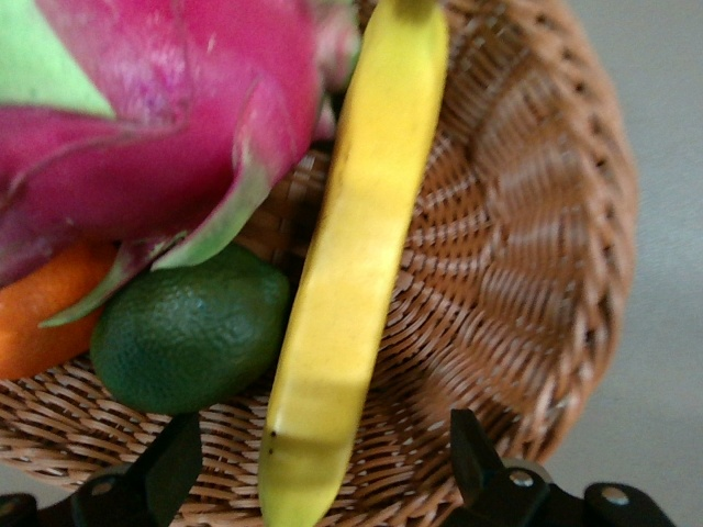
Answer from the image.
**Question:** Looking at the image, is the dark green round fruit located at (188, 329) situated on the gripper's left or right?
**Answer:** left

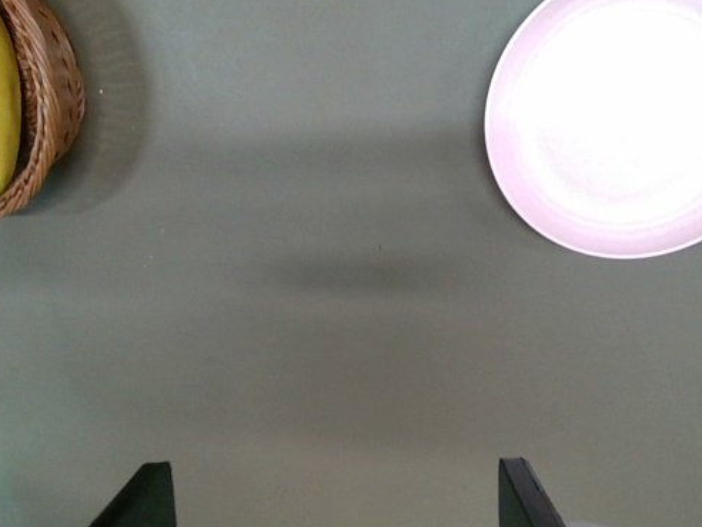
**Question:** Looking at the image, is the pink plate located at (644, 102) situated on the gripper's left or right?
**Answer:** right

